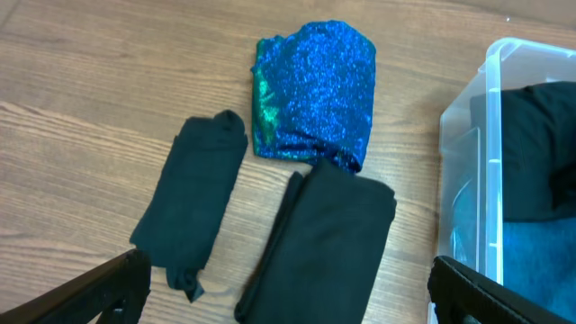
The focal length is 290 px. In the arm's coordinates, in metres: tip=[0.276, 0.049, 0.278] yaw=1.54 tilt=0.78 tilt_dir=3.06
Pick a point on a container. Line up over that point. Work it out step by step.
Container: pixel (525, 63)
Where the gripper would land: (274, 262)
Gap right in the image ≈ 0.282 m
Gap up in the image ≈ 0.221 m
Image right, in the arm's axes = (cos(yaw), sin(yaw)) = (cos(1.54), sin(1.54)) = (0.031, 1.000)
Image up, in the arm's axes = (-sin(yaw), cos(yaw)) = (-1.000, 0.031)
Move = gap right * image right + gap up * image up = 0.282 * (0.031, 1.000) + 0.221 * (-1.000, 0.031) = (-0.212, 0.289) m
Goal = tip + move = (0.276, 0.049) + (-0.212, 0.289) = (0.064, 0.338) m
Length of the move = sqrt((-0.212)^2 + 0.289^2) = 0.358 m
Lined up already (within 0.02 m)? 0.358 >= 0.02, so no
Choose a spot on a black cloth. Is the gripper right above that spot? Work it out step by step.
Black cloth: pixel (310, 283)
Where the gripper would land: (274, 262)
Gap right in the image ≈ 0.039 m
Gap up in the image ≈ -0.021 m
Image right, in the arm's axes = (cos(yaw), sin(yaw)) = (cos(1.54), sin(1.54)) = (0.031, 1.000)
Image up, in the arm's axes = (-sin(yaw), cos(yaw)) = (-1.000, 0.031)
Move = gap right * image right + gap up * image up = 0.039 * (0.031, 1.000) + (-0.021) * (-1.000, 0.031) = (0.022, 0.038) m
Goal = tip + move = (0.276, 0.049) + (0.022, 0.038) = (0.298, 0.087) m
Length of the move = sqrt(0.022^2 + 0.038^2) = 0.044 m
Lined up (within 0.02 m)? 0.044 >= 0.02, so no
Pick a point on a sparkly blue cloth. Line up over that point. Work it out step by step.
Sparkly blue cloth: pixel (315, 67)
Where the gripper would land: (274, 262)
Gap right in the image ≈ 0.046 m
Gap up in the image ≈ 0.238 m
Image right, in the arm's axes = (cos(yaw), sin(yaw)) = (cos(1.54), sin(1.54)) = (0.031, 1.000)
Image up, in the arm's axes = (-sin(yaw), cos(yaw)) = (-1.000, 0.031)
Move = gap right * image right + gap up * image up = 0.046 * (0.031, 1.000) + 0.238 * (-1.000, 0.031) = (-0.237, 0.053) m
Goal = tip + move = (0.276, 0.049) + (-0.237, 0.053) = (0.039, 0.102) m
Length of the move = sqrt((-0.237)^2 + 0.053^2) = 0.243 m
Lined up already (within 0.02 m)? 0.243 >= 0.02, so no
